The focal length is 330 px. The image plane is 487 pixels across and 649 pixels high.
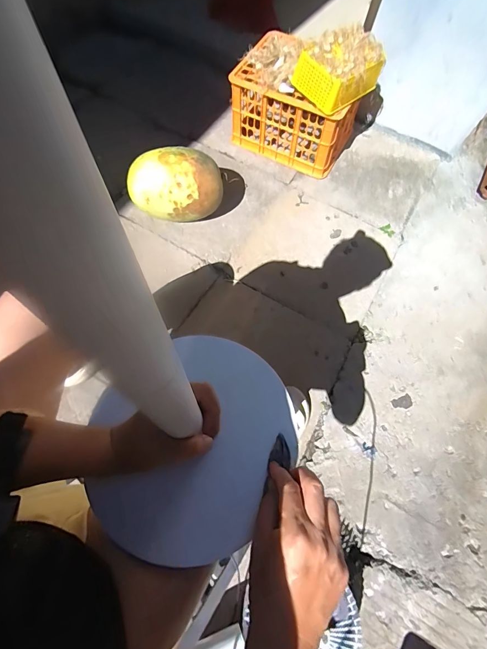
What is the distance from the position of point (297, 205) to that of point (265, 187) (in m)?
0.152

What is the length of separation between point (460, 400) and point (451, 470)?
0.206 meters

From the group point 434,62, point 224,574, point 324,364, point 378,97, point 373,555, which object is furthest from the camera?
point 378,97

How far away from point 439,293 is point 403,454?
590 millimetres

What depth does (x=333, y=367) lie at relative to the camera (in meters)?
1.013

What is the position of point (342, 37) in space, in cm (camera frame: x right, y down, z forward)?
(33.4, -96.1, 102.5)

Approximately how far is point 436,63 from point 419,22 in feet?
0.504

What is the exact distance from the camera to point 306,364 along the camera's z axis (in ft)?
3.339

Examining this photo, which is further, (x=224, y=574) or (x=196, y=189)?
(x=196, y=189)

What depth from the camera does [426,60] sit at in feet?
3.790

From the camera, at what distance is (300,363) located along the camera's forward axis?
1022mm

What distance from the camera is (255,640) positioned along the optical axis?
0.291 metres

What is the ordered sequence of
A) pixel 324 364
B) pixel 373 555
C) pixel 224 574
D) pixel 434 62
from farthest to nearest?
pixel 434 62, pixel 324 364, pixel 373 555, pixel 224 574

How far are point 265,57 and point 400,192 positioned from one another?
2.439 feet

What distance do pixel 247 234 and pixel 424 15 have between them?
38.27 inches

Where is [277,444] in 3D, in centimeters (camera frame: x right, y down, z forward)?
(4.1, 13.9, 39.8)

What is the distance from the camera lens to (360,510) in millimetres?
849

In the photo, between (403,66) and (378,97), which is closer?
(403,66)

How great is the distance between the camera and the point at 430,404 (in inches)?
39.31

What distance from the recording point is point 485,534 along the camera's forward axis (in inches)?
32.97

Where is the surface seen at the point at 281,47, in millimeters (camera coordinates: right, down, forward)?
(143, -1039, 1156)

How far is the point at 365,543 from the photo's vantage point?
813 millimetres
